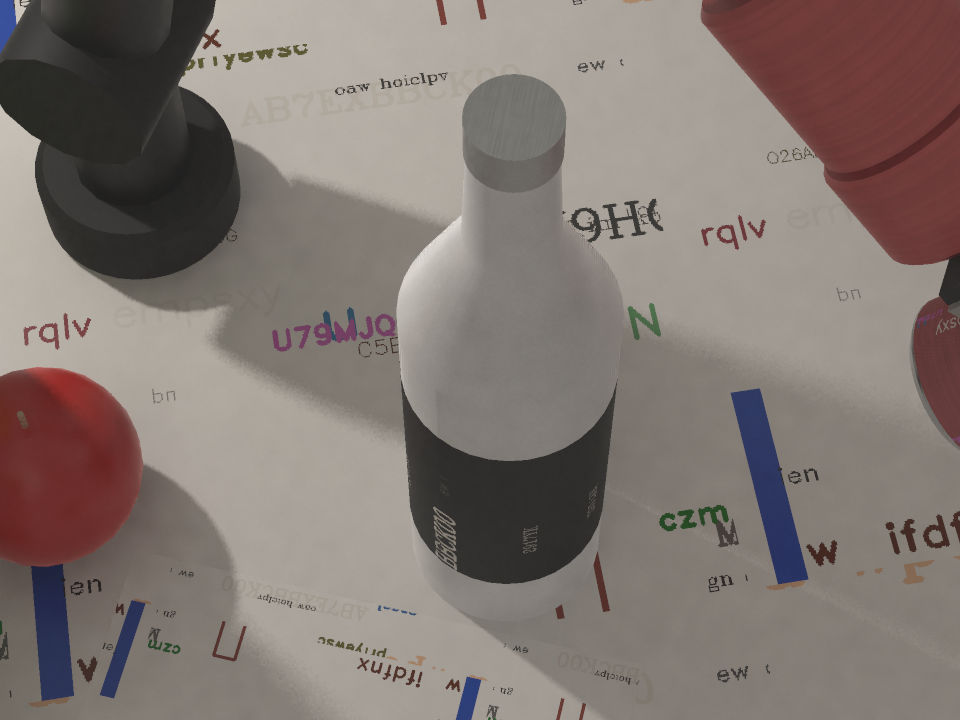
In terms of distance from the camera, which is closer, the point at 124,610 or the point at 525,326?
the point at 525,326

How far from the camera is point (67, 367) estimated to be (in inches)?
37.01

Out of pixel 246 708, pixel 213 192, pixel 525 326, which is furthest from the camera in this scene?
pixel 213 192

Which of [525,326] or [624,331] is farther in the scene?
[624,331]

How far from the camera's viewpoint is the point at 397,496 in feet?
2.99

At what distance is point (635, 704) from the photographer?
34.24 inches

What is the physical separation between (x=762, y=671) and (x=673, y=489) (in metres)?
0.09

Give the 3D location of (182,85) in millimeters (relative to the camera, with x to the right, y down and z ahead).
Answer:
(-135, -125, 1008)

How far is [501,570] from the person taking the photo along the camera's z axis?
839 mm

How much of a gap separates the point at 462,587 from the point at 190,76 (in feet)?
0.95

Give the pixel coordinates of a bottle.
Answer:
(509, 371)

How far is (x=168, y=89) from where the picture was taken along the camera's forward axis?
0.87 m

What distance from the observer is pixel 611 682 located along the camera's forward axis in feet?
2.87

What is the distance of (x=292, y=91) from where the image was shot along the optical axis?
1.01 m

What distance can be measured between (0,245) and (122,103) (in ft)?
0.51

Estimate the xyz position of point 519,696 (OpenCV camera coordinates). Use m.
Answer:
(0.016, 0.132, 0.871)

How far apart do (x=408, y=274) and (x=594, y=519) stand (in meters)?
0.15

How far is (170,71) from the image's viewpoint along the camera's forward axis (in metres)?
0.86
